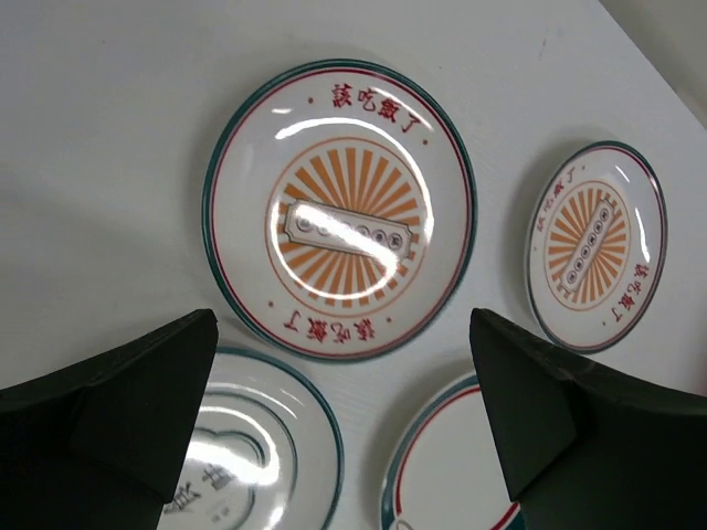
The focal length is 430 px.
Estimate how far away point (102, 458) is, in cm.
8.5
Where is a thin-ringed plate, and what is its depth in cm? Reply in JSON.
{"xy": [339, 204], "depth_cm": 26.7}
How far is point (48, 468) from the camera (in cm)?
7.1
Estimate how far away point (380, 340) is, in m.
0.283
